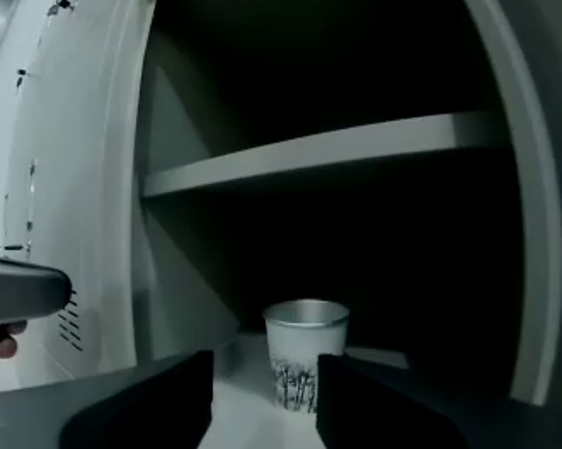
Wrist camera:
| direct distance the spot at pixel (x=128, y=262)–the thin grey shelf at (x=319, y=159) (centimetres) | 16.4 |
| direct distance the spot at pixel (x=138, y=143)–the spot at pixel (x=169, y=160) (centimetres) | 4.0 |
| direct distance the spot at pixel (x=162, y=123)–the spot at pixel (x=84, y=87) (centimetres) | 9.2 |
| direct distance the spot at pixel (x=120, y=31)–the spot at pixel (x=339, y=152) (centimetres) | 23.1 |
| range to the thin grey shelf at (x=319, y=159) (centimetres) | 16.7 |
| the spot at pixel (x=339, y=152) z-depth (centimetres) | 16.1 |
